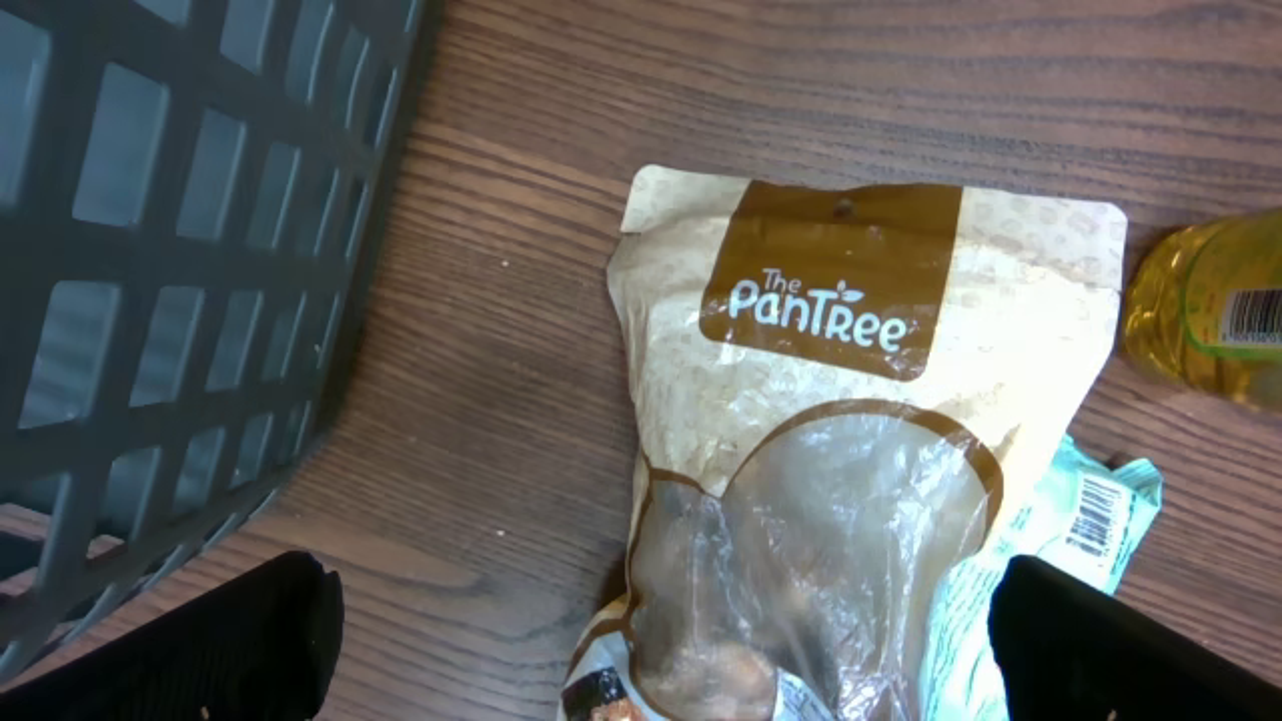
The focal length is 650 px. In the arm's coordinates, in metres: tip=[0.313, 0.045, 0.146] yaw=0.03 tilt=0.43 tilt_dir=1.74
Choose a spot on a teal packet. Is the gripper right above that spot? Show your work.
Teal packet: at (1078, 527)
Going straight down, the gripper lands at: (663, 459)
Error right in the image ≈ 0.138 m
Error up in the image ≈ -0.024 m
Image right, in the arm's axes = (cos(yaw), sin(yaw)) = (cos(0.03), sin(0.03)) = (1.000, 0.030)
Image up, in the arm's axes = (-sin(yaw), cos(yaw)) = (-0.030, 1.000)
Move = error right × image right + error up × image up = 0.138 × (1.000, 0.030) + (-0.024) × (-0.030, 1.000) = (0.139, -0.020) m
Goal = tip + move = (0.313, 0.045) + (0.139, -0.020) = (0.452, 0.025) m
Distance to move = √(0.139² + (-0.020)²) = 0.140 m
Lined up (within 0.02 m)? 0.140 ≥ 0.02, so no
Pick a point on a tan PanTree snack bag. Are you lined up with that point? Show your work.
Tan PanTree snack bag: at (870, 323)
Going straight down, the gripper lands at: (663, 459)
Error right in the image ≈ 0.061 m
Error up in the image ≈ 0.043 m
Image right, in the arm's axes = (cos(yaw), sin(yaw)) = (cos(0.03), sin(0.03)) = (1.000, 0.030)
Image up, in the arm's axes = (-sin(yaw), cos(yaw)) = (-0.030, 1.000)
Move = error right × image right + error up × image up = 0.061 × (1.000, 0.030) + 0.043 × (-0.030, 1.000) = (0.060, 0.045) m
Goal = tip + move = (0.313, 0.045) + (0.060, 0.045) = (0.373, 0.090) m
Distance to move = √(0.060² + 0.045²) = 0.075 m
Lined up (within 0.02 m)? 0.075 ≥ 0.02, so no
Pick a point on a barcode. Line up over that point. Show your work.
Barcode: at (1244, 311)
Going straight down, the gripper lands at: (663, 459)
Error right in the image ≈ 0.166 m
Error up in the image ≈ 0.047 m
Image right, in the arm's axes = (cos(yaw), sin(yaw)) = (cos(0.03), sin(0.03)) = (1.000, 0.030)
Image up, in the arm's axes = (-sin(yaw), cos(yaw)) = (-0.030, 1.000)
Move = error right × image right + error up × image up = 0.166 × (1.000, 0.030) + 0.047 × (-0.030, 1.000) = (0.165, 0.052) m
Goal = tip + move = (0.313, 0.045) + (0.165, 0.052) = (0.478, 0.097) m
Distance to move = √(0.165² + 0.052²) = 0.173 m
Lined up before the move (within 0.02 m)? 0.173 ≥ 0.02, so no
